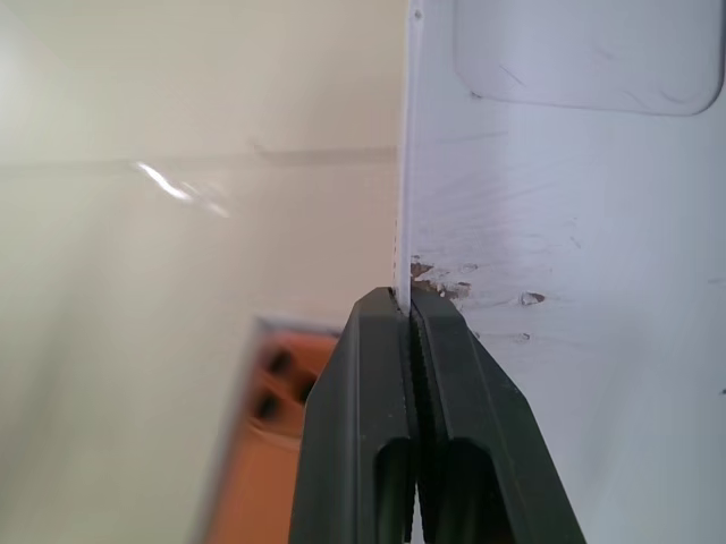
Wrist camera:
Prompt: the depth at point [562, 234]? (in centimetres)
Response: 12.3 centimetres from the camera.

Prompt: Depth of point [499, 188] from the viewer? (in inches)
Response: Estimated at 5.0 inches.

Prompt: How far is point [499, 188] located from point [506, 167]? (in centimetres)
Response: Roughly 0.8 centimetres in a straight line.

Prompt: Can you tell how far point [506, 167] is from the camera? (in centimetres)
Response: That's 13.0 centimetres.

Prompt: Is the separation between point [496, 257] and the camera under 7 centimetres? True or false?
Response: false

